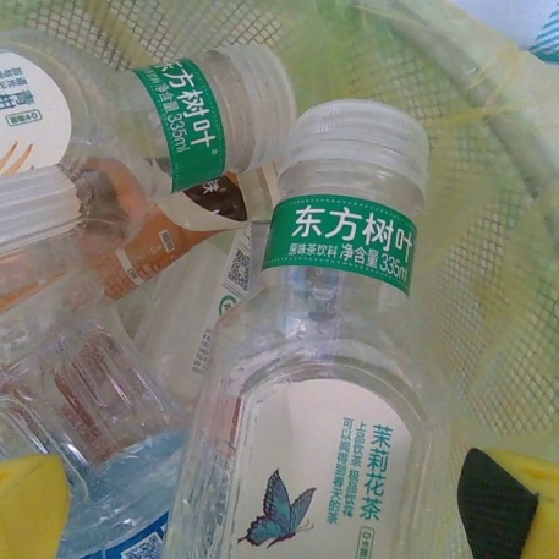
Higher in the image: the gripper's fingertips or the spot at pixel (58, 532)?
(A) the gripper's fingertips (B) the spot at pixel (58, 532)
A
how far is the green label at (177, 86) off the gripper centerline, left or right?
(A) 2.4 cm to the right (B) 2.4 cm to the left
B
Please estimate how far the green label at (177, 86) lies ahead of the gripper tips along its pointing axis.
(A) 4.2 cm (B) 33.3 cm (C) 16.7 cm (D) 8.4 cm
D
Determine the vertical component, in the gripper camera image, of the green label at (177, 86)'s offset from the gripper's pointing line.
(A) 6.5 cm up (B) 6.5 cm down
A
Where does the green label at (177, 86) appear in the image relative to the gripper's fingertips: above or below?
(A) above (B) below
A
